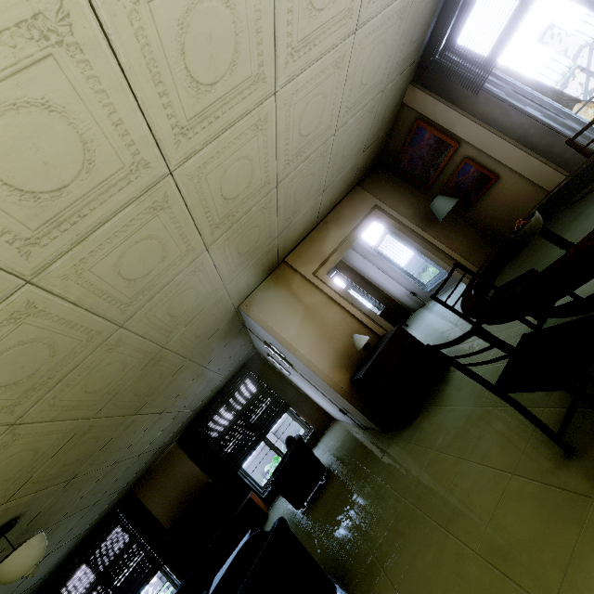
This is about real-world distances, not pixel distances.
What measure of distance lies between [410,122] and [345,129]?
73.6 inches

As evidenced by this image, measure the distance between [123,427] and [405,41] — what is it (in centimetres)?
592

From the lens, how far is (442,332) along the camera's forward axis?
5.09 m

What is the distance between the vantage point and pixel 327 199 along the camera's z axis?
4.70m

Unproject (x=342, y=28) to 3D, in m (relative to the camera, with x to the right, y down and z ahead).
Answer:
(0.36, -2.09, 2.31)

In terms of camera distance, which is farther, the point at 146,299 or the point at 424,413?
the point at 424,413

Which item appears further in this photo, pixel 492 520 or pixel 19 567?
pixel 19 567

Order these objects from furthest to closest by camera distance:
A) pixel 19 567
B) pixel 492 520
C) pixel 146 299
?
pixel 19 567, pixel 146 299, pixel 492 520

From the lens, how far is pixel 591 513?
1323 mm

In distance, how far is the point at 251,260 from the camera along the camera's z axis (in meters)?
3.88

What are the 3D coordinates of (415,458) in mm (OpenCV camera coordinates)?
(1180, 1605, 2961)

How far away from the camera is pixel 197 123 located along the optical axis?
1808 millimetres

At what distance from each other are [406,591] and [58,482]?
3921mm

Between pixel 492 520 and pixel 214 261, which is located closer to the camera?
pixel 492 520

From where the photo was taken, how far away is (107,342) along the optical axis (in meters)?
2.51

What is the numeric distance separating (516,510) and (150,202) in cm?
282

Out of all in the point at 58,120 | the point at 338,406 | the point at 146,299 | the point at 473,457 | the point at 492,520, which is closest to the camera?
the point at 58,120

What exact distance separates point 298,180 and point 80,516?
6656 mm

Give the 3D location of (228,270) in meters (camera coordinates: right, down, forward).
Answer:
(-0.81, -0.31, 3.51)

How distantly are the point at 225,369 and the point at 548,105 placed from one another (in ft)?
22.8

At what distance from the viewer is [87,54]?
1.18m

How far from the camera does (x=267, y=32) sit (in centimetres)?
178

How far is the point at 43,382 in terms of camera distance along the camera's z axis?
2209 mm
